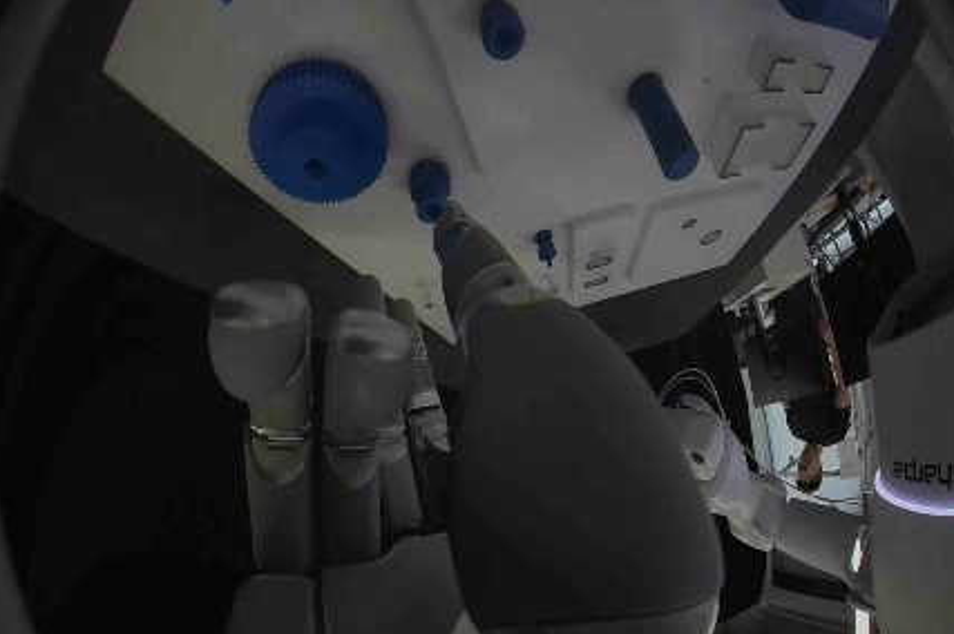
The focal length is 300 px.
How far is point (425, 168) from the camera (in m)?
0.140
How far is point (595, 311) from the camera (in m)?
0.386
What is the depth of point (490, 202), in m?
0.177
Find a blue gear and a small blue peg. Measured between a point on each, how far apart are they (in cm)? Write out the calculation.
Blue gear: pixel (320, 128), depth ≈ 9.2 cm
Small blue peg: pixel (430, 184), depth ≈ 13.9 cm
Difference in the image plane ≈ 3.6 cm
Depth difference = 13.9 - 9.2 = 4.7 cm
Straight-line distance = √(difference in the image plane² + depth difference²) = √(3.6² + 4.7²) = 5.9 cm
